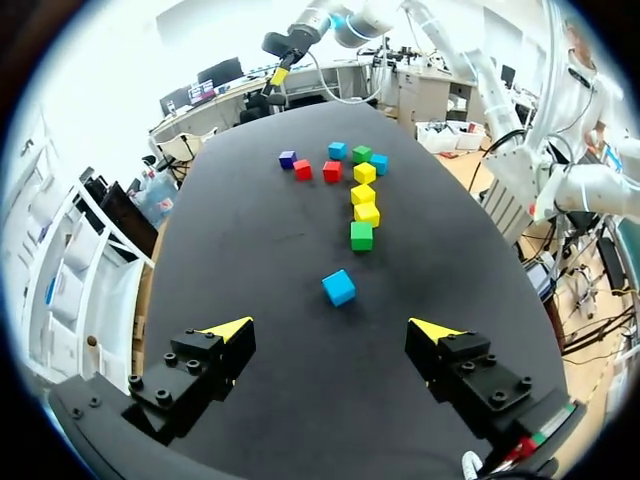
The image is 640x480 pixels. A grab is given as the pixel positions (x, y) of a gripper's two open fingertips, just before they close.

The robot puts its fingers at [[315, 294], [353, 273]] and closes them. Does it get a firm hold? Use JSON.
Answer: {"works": true}

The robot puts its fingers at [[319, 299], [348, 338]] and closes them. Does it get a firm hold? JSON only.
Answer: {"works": false, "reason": "slips"}

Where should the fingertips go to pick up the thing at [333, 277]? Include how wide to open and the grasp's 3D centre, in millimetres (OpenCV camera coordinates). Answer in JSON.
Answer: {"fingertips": [[321, 301], [357, 282]], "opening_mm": 53, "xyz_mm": [13, 61, 267]}

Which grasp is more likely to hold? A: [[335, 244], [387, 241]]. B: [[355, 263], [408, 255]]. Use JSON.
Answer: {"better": "A", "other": "misses"}

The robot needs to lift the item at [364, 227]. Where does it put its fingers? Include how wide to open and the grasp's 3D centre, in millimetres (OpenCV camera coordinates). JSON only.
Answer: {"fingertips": [[344, 239], [378, 240]], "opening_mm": 51, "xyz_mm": [48, -7, 311]}

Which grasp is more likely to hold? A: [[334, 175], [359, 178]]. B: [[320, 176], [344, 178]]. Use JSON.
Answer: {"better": "B", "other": "finger_hits_object"}

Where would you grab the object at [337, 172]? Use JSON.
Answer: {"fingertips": [[321, 174], [345, 176]]}

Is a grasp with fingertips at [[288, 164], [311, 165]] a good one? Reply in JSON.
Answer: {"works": false, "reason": "misses"}

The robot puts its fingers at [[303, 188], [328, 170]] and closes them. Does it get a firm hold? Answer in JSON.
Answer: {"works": false, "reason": "misses"}

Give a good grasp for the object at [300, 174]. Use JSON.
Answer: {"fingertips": [[291, 176], [315, 170]]}

